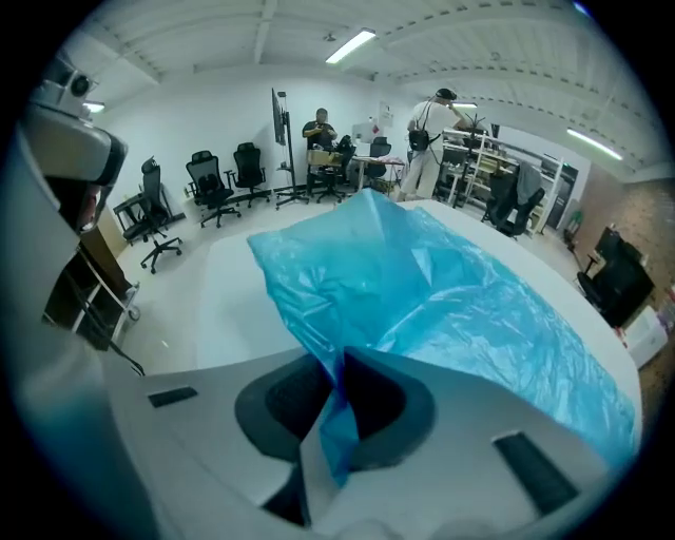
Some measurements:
### How far do you reckon the spot at (336, 199) is from the spot at (364, 165)? Give it in metres.
0.90

### Need depth of the spot at (323, 152) from the camera. Give it in metres.
2.16

### Tell me the distance from the viewpoint to the spot at (336, 199). Give it in metres.
2.70

### Nearer to camera: the spot at (365, 157), or the spot at (471, 170)?
spot at (365, 157)

### Give the depth of the spot at (297, 171) relative to the camera. Give it in metres.
3.06

### What's the range from the camera to the spot at (364, 165)? Give it in metres.
2.70

### Let me know the depth of the spot at (261, 187). Give it in metres.
2.83

### How much distance lies between the spot at (297, 171) and the spot at (323, 152), point to point? Give it in metres.
1.15

